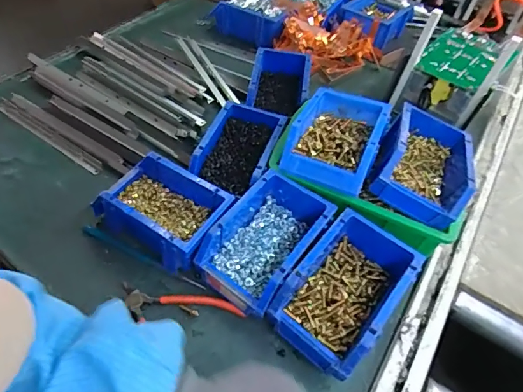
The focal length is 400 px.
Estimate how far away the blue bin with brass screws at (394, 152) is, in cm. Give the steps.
Edges: (380, 146), (473, 194)
Actual size ≈ 13.7 cm
Size in pixels = √((473 − 380)² + (194 − 146)²) = 105 px
Distance from the camera = focal length × actual size / size in pixels = 400 × 13.7 / 105 = 52.2 cm
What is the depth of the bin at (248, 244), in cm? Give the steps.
Edges: (299, 185), (221, 296)
Actual size ≈ 16.9 cm
Size in pixels = √((299 − 221)² + (296 − 185)²) = 136 px
Distance from the camera = focal length × actual size / size in pixels = 400 × 16.9 / 136 = 49.7 cm
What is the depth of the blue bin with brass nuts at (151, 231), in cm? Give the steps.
Edges: (94, 200), (191, 263)
Actual size ≈ 15.2 cm
Size in pixels = √((191 − 94)² + (263 − 200)²) = 116 px
Distance from the camera = focal length × actual size / size in pixels = 400 × 15.2 / 116 = 52.4 cm
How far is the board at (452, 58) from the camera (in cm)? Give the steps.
Edges: (428, 44), (490, 70)
Actual size ≈ 10.5 cm
Size in pixels = √((490 − 428)² + (70 − 44)²) = 67 px
Distance from the camera = focal length × actual size / size in pixels = 400 × 10.5 / 67 = 62.7 cm
